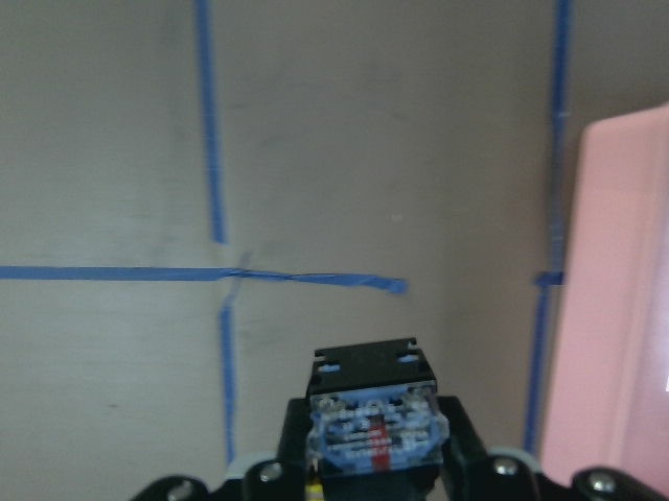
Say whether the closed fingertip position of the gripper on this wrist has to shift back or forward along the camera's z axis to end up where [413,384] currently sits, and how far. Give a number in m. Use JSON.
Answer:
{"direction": "back", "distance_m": 0.021}

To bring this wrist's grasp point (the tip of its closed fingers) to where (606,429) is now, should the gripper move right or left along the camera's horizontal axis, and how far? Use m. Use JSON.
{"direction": "right", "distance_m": 0.147}

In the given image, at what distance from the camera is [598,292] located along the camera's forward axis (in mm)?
305

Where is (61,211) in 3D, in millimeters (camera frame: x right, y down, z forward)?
(-195, -29, 344)

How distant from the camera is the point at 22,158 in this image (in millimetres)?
335

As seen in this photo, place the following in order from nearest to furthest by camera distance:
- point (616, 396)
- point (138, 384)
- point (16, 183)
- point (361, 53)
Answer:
point (616, 396) < point (361, 53) < point (16, 183) < point (138, 384)

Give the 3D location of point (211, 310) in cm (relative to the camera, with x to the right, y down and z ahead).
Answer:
(-9.3, 4.4, 36.2)

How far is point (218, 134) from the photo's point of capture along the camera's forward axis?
0.33m

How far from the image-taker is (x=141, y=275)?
0.35 metres

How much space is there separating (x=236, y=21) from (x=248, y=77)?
0.115ft

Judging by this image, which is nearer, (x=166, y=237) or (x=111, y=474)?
(x=166, y=237)

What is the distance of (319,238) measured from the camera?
0.35 metres

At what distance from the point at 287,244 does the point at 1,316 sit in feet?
0.73

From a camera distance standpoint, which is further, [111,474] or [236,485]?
[111,474]

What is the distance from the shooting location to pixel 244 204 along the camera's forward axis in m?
0.34

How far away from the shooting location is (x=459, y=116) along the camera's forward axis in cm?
32.7

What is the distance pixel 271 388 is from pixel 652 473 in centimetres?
25.7

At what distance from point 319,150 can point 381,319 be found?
13.2 centimetres

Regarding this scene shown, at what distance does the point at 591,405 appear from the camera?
12.09 inches

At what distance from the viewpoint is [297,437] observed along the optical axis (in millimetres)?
131

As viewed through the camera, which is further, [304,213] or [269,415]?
[269,415]

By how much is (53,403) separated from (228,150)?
245 millimetres

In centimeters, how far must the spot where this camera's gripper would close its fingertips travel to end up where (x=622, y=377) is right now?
18.6

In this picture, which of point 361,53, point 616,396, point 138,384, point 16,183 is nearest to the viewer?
point 616,396

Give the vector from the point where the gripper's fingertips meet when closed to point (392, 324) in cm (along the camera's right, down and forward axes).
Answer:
(3.0, -0.4, 20.3)

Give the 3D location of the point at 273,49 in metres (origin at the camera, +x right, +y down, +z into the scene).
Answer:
(-0.041, -0.133, 0.317)

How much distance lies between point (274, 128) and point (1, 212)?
0.20 metres
